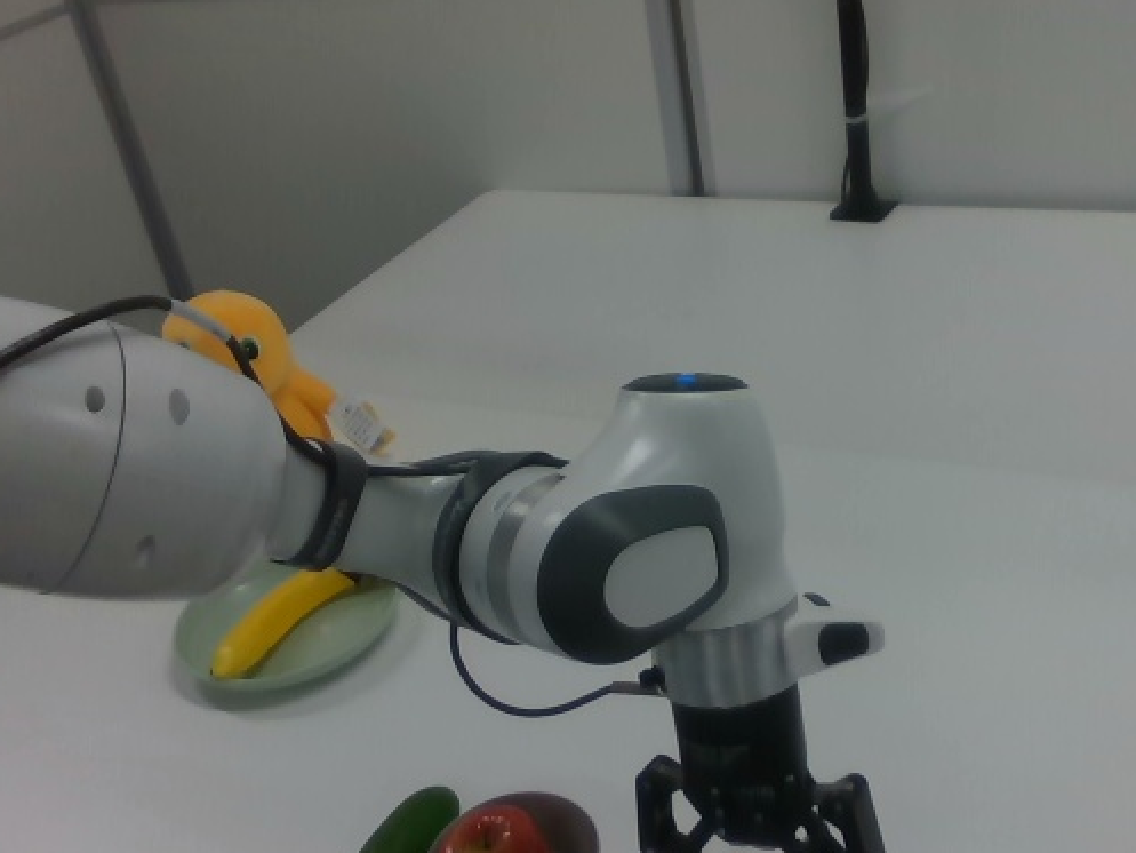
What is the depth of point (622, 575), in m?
0.668
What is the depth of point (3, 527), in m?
0.494
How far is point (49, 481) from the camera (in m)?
0.494
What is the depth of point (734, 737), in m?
0.768
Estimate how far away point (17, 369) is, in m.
0.490
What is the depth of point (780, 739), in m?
0.777
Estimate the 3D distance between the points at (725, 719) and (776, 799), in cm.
6.7
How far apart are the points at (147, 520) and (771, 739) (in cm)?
38.2
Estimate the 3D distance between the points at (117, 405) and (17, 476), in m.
0.043
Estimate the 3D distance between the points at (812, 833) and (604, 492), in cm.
27.4
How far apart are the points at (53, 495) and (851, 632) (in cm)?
43.5
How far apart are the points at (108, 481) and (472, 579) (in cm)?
23.1
